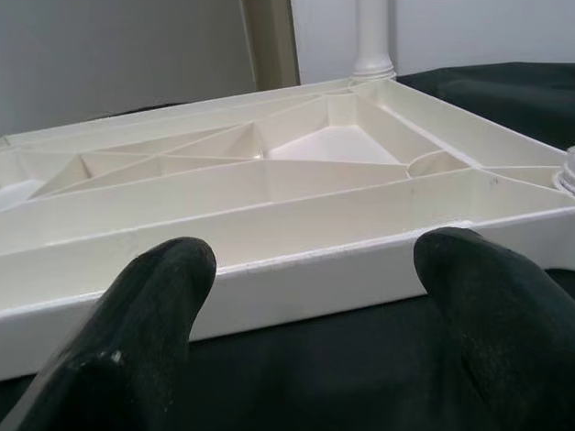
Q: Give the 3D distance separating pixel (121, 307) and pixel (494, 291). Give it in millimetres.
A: 68
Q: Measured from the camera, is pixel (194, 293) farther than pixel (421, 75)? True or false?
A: false
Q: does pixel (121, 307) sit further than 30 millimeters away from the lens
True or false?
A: true
